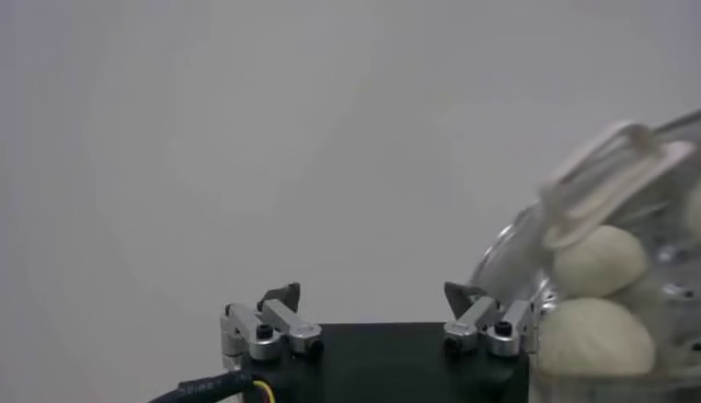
**What is the Euclidean distance between point <79, 264> and point <103, 34>, in centimetres? Tell me briefly.**
Just about 31.3 cm.

**Estimate depth: point <79, 264>. Measure in centimetres. Tell me briefly.**
Looks like 48.3 cm.

**How much distance separates the camera from point <0, 174>, in centimetres? Tell me briefly.**
I'd say 48.1 cm.

**If I drew a straight line from point <352, 198> to point <180, 96>, how long would it be, in centimetres? Tell me briefly.**
About 26.9 cm.

**Range to point <118, 248>, in centimetres? Tell me briefly.**
Maybe 48.3 cm.

**Need depth of point <337, 170> from the camera. Measure in centimetres. Tell me briefly.**
Roughly 48.0 cm from the viewpoint.

